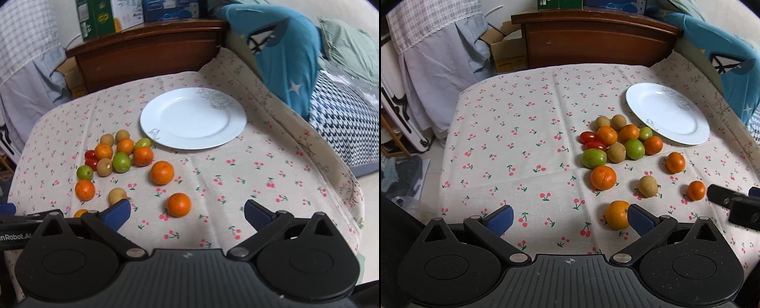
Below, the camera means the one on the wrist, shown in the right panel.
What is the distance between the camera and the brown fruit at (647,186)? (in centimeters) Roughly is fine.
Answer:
21
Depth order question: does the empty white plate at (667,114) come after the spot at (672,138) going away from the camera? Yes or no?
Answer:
yes
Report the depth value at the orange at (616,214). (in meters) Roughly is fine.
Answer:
0.19
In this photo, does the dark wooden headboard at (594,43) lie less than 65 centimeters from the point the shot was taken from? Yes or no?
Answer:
yes
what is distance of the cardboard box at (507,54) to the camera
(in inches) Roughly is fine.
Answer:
21
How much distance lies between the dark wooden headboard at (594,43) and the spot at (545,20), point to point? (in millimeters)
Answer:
152
